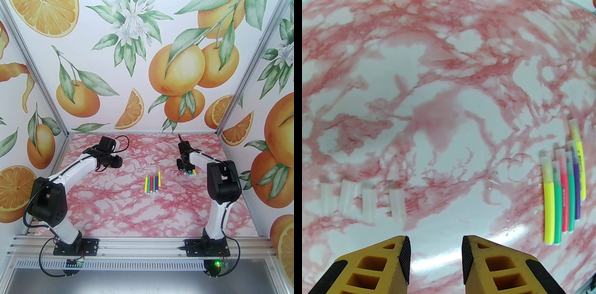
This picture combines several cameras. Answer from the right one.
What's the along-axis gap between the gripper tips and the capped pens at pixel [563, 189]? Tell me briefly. Around 104 mm to go.
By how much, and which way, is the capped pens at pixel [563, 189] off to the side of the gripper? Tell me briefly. About 190 mm right.
